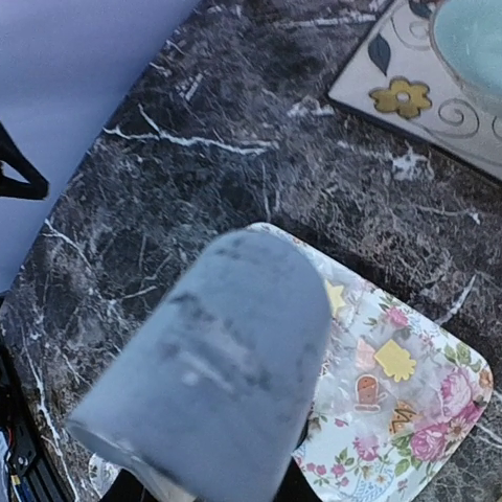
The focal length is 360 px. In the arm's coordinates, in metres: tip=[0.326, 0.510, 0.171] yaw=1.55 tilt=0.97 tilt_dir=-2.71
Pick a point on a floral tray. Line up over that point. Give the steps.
Floral tray: at (375, 445)
Going straight down, the gripper lands at: (335, 404)
Gap right in the image ≈ 0.045 m
Gap up in the image ≈ -0.005 m
Image right, in the arm's axes = (cos(yaw), sin(yaw)) = (cos(1.55), sin(1.55)) = (0.021, 1.000)
Image up, in the arm's axes = (-sin(yaw), cos(yaw)) = (-1.000, 0.021)
Move = gap right · image right + gap up · image up = 0.045 · (0.021, 1.000) + (-0.005) · (-1.000, 0.021) = (0.006, 0.045) m
Goal = tip + move = (0.326, 0.510) + (0.006, 0.045) = (0.332, 0.555) m
Distance to move = √(0.006² + 0.045²) = 0.045 m
Lined up already (within 0.02 m)? 0.045 ≥ 0.02, so no
